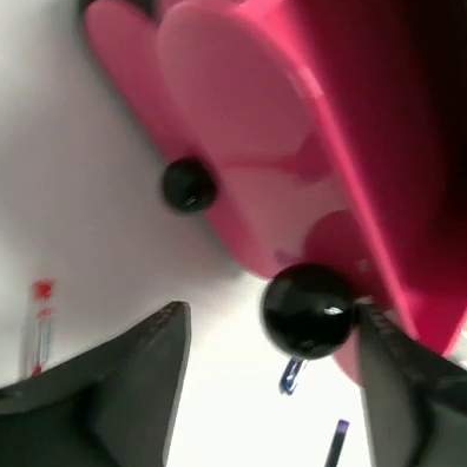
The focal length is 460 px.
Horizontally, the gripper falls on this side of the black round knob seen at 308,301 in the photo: left
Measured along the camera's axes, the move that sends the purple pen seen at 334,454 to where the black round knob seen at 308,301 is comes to 2 inches to the left, 7 inches up and 12 inches back.
